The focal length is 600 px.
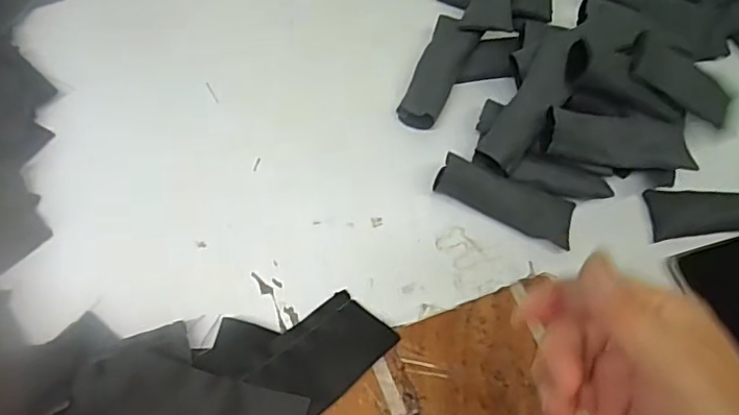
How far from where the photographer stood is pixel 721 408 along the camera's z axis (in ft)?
0.73

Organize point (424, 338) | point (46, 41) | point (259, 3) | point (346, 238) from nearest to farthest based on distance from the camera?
point (424, 338) → point (346, 238) → point (46, 41) → point (259, 3)

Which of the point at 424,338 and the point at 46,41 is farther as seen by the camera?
the point at 46,41

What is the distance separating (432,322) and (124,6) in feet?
1.26

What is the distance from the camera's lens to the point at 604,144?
42.6 cm

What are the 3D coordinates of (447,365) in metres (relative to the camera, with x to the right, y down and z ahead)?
(0.050, 0.101, 0.386)

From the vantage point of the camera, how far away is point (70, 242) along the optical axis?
0.41 m

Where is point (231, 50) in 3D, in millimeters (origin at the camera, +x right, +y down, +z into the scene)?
(-118, -134, 512)

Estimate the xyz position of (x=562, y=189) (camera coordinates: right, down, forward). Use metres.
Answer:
(0.142, -0.013, 0.445)

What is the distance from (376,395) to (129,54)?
34.3 centimetres

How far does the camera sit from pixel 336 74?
0.50 metres

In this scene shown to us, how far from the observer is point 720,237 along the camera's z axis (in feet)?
1.45

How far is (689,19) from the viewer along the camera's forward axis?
1.713 ft

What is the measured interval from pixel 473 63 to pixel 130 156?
0.29 meters

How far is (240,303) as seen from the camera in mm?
405

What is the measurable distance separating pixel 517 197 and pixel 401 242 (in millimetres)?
94

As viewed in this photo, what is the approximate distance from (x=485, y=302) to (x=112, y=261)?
0.844 feet

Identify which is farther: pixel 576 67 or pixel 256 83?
pixel 256 83

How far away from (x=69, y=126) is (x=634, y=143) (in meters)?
0.42

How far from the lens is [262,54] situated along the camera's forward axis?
51.1 centimetres

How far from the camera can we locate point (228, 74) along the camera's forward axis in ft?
1.64

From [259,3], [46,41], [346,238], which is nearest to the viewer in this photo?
[346,238]

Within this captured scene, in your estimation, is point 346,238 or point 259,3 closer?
point 346,238
